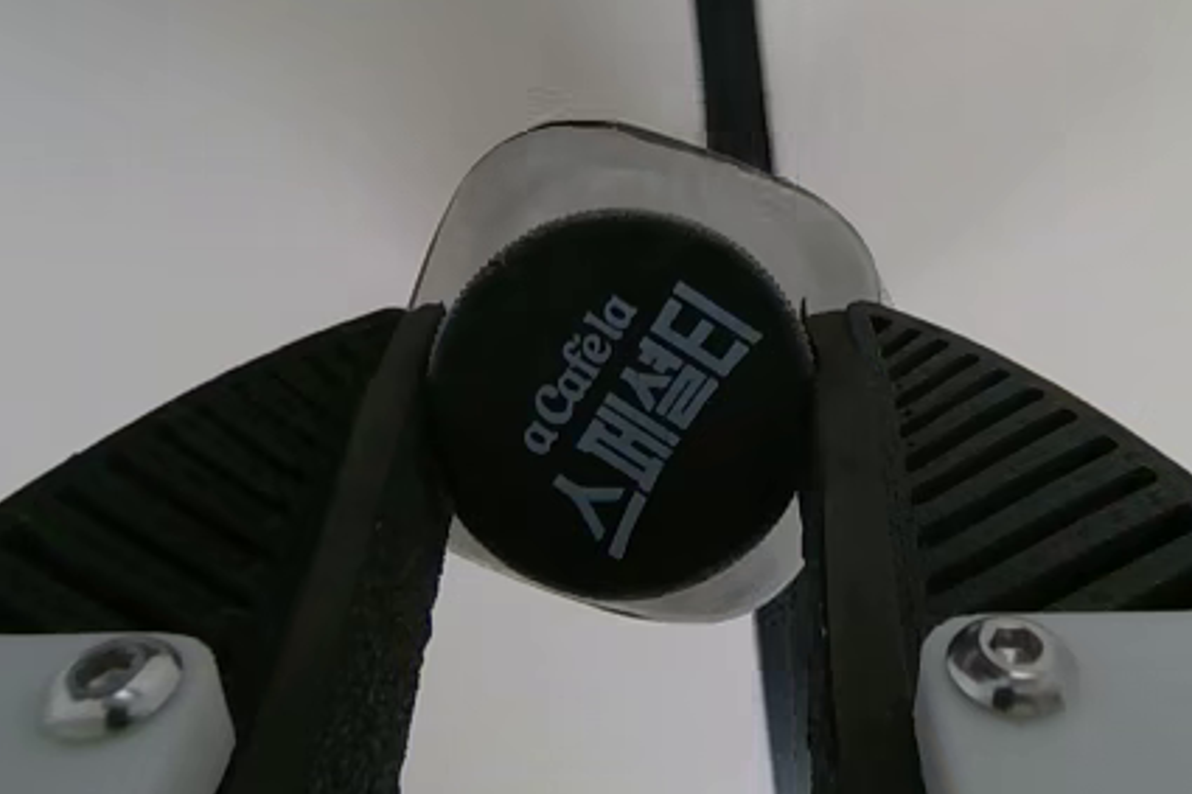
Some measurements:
In the real world, how wide is the round black cap at x=624, y=363? -> 3.6 centimetres
